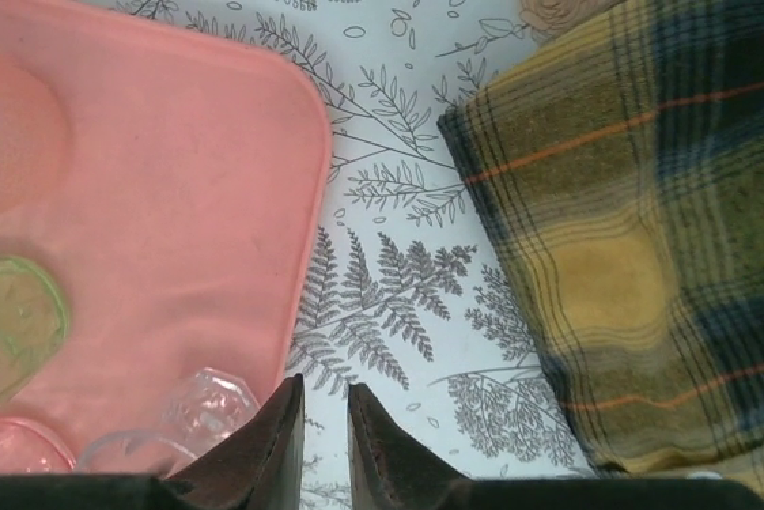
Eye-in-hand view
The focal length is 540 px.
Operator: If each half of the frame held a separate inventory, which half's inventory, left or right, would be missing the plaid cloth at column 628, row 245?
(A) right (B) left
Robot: B
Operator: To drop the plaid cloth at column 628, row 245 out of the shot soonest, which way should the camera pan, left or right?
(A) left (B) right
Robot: A
